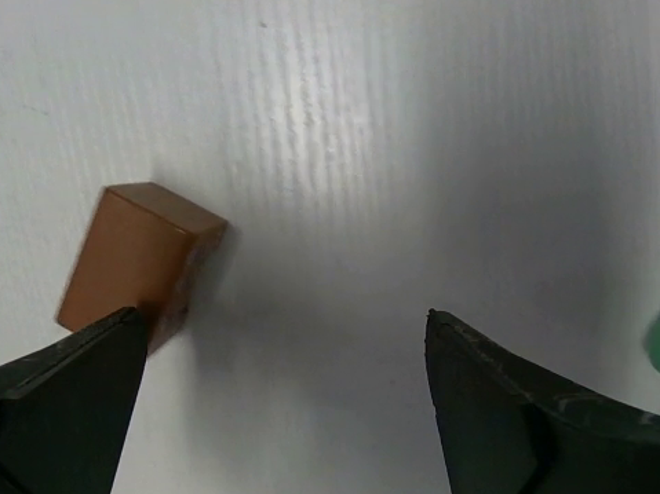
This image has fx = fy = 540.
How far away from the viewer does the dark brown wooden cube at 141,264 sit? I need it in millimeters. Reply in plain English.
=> From the viewpoint of this photo, the dark brown wooden cube at 141,264 is 145mm away.
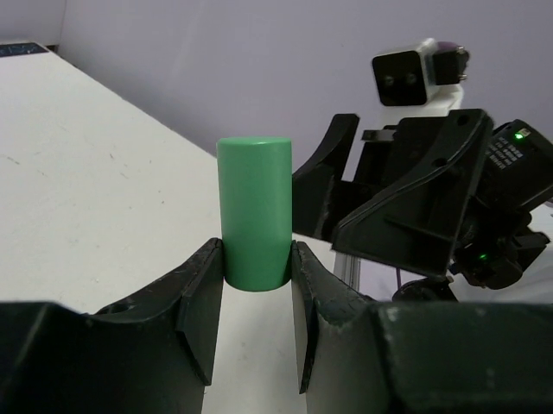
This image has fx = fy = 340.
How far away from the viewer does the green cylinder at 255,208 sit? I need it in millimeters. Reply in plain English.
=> From the viewpoint of this photo, the green cylinder at 255,208 is 125mm away.
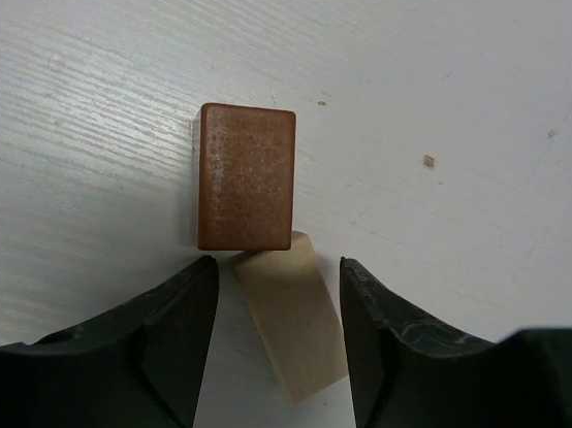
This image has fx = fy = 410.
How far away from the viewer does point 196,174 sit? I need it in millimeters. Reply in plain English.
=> From the viewpoint of this photo, point 196,174 is 133mm away.
